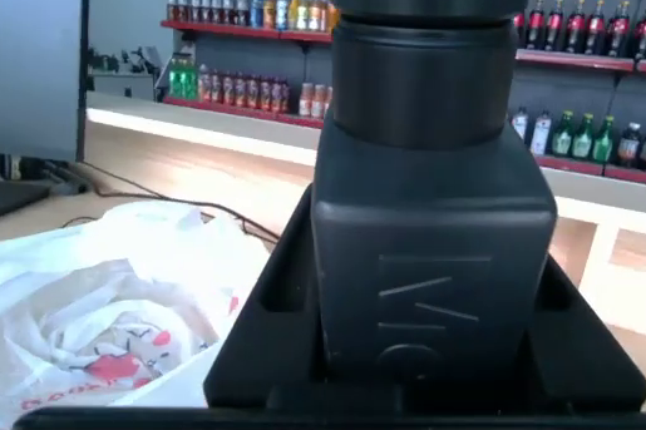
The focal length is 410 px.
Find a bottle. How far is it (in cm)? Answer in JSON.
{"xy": [595, 35], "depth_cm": 165.1}
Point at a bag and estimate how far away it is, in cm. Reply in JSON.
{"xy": [107, 296], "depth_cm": 38.2}
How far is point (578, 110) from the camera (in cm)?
189.0
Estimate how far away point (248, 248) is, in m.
0.33
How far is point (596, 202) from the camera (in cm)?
37.3
